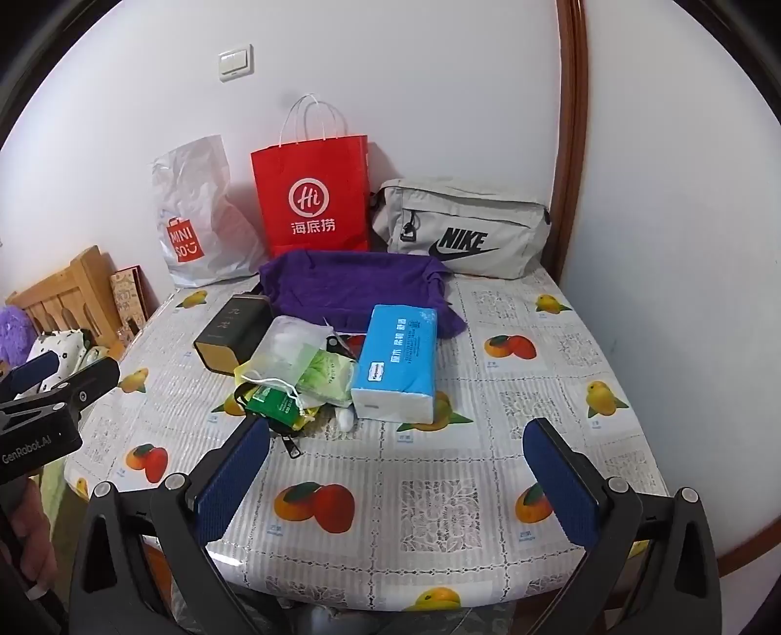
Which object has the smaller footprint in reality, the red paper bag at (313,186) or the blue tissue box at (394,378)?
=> blue tissue box
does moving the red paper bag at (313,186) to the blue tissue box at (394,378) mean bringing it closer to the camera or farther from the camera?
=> closer
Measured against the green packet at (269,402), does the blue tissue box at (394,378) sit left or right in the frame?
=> right
